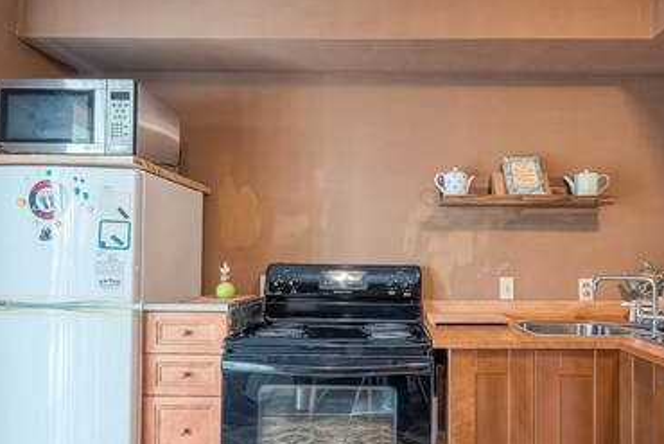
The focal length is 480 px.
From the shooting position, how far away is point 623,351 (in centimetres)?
154

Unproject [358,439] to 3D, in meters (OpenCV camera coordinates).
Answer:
(0.10, 0.79, 1.66)

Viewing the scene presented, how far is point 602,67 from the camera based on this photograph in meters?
2.24

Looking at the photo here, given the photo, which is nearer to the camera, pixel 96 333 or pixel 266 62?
pixel 96 333

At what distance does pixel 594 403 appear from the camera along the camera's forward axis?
1572 millimetres

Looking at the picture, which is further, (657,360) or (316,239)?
(316,239)

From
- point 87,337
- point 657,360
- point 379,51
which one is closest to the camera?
point 657,360

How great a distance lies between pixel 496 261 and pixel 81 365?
1.84 meters

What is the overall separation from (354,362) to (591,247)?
143 centimetres

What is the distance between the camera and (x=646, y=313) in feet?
6.60

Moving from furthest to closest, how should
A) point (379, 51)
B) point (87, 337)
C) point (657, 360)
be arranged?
1. point (379, 51)
2. point (87, 337)
3. point (657, 360)

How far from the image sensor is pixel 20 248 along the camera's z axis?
184 cm

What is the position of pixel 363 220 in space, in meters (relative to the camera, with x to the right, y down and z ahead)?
(0.18, 0.00, 2.45)

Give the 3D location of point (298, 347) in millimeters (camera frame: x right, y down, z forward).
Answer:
(-109, 463, 1736)

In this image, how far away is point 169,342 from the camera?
186 centimetres

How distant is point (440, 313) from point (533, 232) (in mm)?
646

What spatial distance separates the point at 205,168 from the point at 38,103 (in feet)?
2.52

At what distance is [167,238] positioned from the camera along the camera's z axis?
211 cm

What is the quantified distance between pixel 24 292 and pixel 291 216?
115cm

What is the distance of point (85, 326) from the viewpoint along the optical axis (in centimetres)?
179

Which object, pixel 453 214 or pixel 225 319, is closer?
pixel 225 319

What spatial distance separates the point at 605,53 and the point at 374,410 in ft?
6.05

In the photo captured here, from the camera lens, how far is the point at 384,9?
2.07 m
